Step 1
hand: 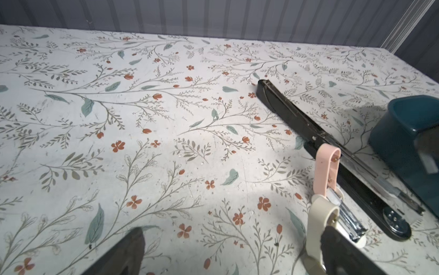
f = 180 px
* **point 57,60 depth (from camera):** 34.5 cm.
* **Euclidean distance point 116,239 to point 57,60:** 33.7 cm.
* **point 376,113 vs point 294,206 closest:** Point 294,206.
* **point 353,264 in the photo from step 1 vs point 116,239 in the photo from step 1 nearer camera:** Point 353,264 in the photo from step 1.
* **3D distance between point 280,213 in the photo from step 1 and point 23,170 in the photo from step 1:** 29.1 cm.
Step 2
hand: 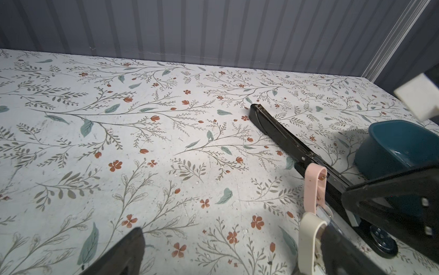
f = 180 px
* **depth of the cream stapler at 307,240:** 15.3 cm.
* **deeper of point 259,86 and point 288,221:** Point 259,86.
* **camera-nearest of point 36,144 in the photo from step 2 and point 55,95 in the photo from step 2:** Point 36,144 in the photo from step 2.
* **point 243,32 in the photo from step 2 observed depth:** 52.9 cm.
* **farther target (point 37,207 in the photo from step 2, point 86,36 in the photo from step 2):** Point 86,36 in the photo from step 2.
